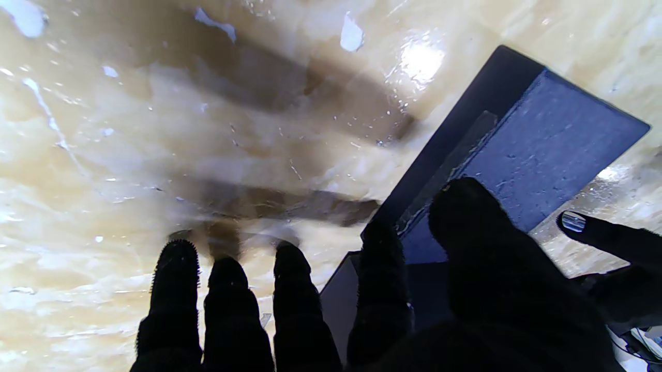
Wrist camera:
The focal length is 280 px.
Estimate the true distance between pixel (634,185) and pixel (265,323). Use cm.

About 39.7 cm apart.

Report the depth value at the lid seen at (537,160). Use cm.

Its depth is about 14.7 cm.

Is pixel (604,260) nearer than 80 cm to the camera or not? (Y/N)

Y

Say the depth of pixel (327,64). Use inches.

It's 4.1 in away.

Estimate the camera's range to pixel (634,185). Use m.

Approximately 0.291 m.

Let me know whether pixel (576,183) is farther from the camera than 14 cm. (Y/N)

Y

